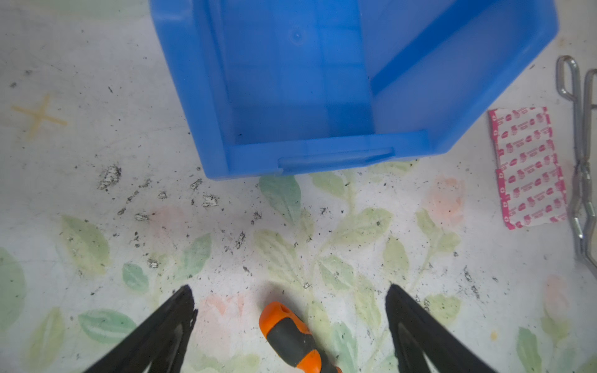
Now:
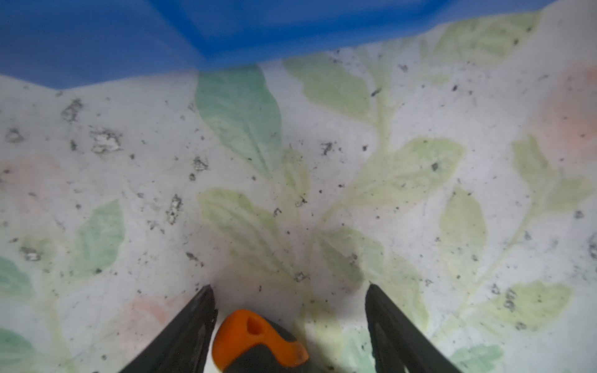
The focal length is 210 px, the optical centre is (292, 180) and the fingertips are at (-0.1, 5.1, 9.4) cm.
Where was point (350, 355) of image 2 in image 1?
[335, 342]
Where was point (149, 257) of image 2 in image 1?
[221, 269]
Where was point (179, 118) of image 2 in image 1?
[249, 191]
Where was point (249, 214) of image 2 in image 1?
[281, 245]
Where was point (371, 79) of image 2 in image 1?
[345, 177]
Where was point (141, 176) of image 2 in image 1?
[225, 220]
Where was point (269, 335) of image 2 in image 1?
[292, 314]
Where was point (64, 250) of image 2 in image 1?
[173, 262]
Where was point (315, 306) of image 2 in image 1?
[314, 305]
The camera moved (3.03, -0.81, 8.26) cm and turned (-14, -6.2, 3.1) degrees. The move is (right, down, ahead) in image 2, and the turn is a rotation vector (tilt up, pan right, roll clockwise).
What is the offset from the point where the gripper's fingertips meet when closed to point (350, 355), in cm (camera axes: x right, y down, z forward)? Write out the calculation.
Match in image 1: (335, 342)
Lens distortion: small
With the camera's turn undone = (335, 342) rotated by (14, 6.2, -3.1) degrees = (358, 272)
Parallax in y = 272 − 355 = -83 px
Pixels from centre = 272 − 180 = 92 px
Depth = (focal length × move down − pixels from centre × move ahead) ÷ parallax = (210 × (-0.81) − 92 × 8.26) ÷ (-83) = (-170.1 − 759.92) ÷ (-83) = -930.02 ÷ (-83) = 11.2 cm
Right of the camera ≈ 3.1 cm
Down from the camera ≈ 8.8 cm
From the fingertips = (right, down, depth) − fingertips = (3.1, 8.8, 11.2) − (-0.1, 5.1, 9.4) = (3.2, 3.7, 1.8) cm
If I closed now, would that point be between the fingertips? no
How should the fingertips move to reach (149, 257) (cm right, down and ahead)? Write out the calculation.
Match in image 1: (221, 269)
Lens distortion: small
With the camera's turn undone = (221, 269) rotated by (14, 6.2, -3.1) degrees = (253, 214)
Parallax in x = 253 − 149 = 104 px
Pixels from centre = 253 − 292 = -39 px
Depth = (focal length × move right − pixels from centre × move ahead) ÷ parallax = (210 × 3.03 − (-39) × 8.26) ÷ 104 = (636.3 − (-322.14)) ÷ 104 = 958.44 ÷ 104 = 9.2 cm
Right of the camera ≈ -6.3 cm
Down from the camera ≈ 3.2 cm
From the fingertips = (right, down, depth) − fingertips = (-6.3, 3.2, 9.2) − (-0.1, 5.1, 9.4) = (-6.2, -1.9, -0.2) cm
If I closed now, would that point be between the fingertips? no
